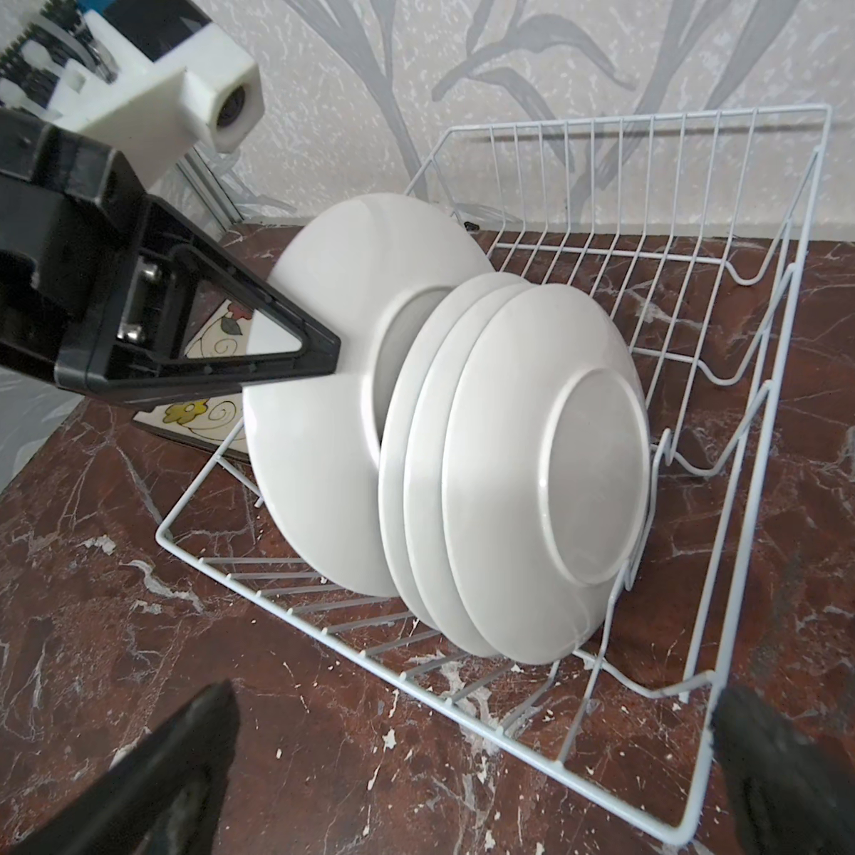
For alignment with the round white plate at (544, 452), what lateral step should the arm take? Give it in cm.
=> About 4.0cm right, I think.
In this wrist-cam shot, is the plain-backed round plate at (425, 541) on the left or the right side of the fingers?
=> The plain-backed round plate at (425, 541)? left.
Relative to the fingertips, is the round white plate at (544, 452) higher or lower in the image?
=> The round white plate at (544, 452) is higher in the image.
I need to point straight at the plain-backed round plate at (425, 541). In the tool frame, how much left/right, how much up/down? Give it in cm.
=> The gripper should go 1.7cm left and 5.6cm down.
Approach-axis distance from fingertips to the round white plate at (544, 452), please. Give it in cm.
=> 14.2cm forward.
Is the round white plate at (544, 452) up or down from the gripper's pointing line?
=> It's down in the gripper's frame.
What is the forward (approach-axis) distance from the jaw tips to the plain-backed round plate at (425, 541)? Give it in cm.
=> About 11.6cm along the axis.
